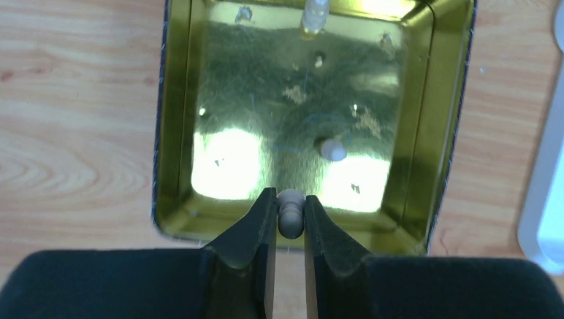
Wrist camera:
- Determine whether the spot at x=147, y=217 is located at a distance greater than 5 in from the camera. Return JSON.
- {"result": true}
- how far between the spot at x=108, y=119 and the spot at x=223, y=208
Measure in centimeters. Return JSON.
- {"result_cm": 10}
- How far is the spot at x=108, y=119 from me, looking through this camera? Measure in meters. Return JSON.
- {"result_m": 0.23}
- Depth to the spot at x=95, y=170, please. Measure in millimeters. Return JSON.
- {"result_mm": 231}
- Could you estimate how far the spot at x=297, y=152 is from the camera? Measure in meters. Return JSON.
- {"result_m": 0.23}
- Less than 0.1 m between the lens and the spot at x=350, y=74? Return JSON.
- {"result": false}
